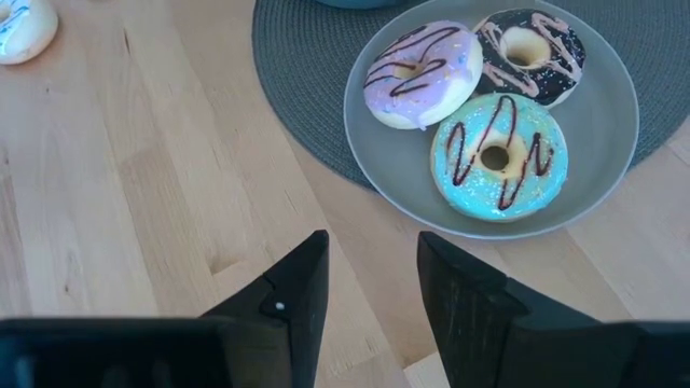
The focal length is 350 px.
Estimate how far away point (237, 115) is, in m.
0.300
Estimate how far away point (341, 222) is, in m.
0.258
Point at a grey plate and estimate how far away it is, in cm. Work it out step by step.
Position in the image: (597, 114)
Edge pixels: (344, 119), (638, 119)
Apparent size = 638 − 344 = 294 px
Actual size ≈ 19.3 cm
Distance = focal length × actual size ÷ apparent size = 350 × 19.3 ÷ 294 = 23.0 cm
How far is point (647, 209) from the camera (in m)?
0.229
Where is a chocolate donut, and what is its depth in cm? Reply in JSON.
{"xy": [530, 43], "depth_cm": 24.7}
